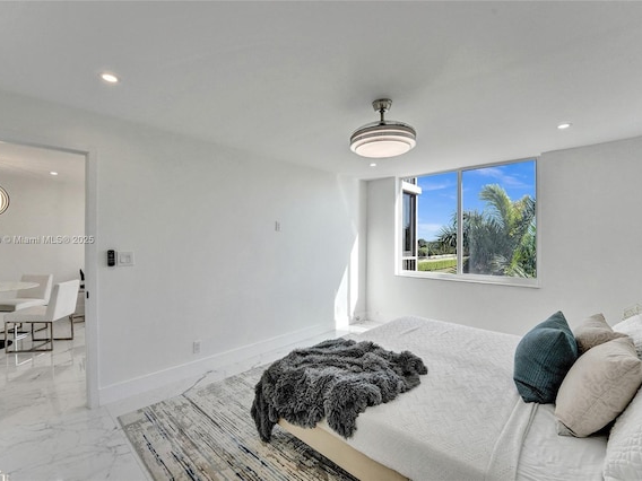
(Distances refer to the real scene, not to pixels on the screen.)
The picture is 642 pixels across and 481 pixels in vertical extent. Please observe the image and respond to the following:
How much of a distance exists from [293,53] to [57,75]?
1567 mm

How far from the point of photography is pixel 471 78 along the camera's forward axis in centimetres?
208

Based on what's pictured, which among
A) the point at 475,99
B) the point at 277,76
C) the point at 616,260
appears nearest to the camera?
the point at 277,76

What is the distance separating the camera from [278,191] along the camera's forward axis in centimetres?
406

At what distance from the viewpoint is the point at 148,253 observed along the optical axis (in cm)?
292

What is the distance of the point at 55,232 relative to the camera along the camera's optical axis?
532 centimetres

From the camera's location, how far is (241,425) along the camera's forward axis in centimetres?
233

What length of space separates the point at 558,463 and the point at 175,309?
304 cm

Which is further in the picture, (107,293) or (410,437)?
(107,293)

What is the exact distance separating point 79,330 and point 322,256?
3.96m

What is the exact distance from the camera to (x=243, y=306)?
3687 mm

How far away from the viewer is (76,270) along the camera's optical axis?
18.4 feet

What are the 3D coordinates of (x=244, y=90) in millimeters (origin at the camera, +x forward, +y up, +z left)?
(2203, 1065, 547)

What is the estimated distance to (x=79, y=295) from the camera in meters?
5.44

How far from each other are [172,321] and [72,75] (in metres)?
2.19

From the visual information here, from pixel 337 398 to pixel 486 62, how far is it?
7.03ft

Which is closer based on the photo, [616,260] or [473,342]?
[473,342]

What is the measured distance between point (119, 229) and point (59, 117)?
0.97 m

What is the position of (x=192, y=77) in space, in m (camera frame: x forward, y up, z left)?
(2.01, 1.07, 0.84)

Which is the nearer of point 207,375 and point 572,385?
point 572,385

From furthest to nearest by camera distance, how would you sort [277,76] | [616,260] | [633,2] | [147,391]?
[616,260] → [147,391] → [277,76] → [633,2]

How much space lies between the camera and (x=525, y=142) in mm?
3443

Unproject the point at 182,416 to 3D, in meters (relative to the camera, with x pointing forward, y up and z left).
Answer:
(2.46, -1.40, 1.11)
